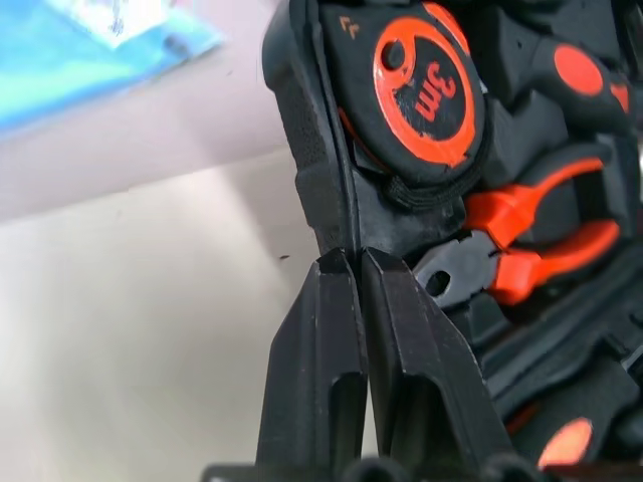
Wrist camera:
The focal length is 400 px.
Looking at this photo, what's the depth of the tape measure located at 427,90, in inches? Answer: Looks like 4.6 inches.
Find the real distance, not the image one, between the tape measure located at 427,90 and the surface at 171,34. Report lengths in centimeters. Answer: ~20.4 centimeters
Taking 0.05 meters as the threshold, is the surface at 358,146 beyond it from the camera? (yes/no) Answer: Yes
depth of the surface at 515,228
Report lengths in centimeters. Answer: Its depth is about 14.1 centimeters.
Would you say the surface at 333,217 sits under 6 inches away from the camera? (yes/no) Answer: Yes
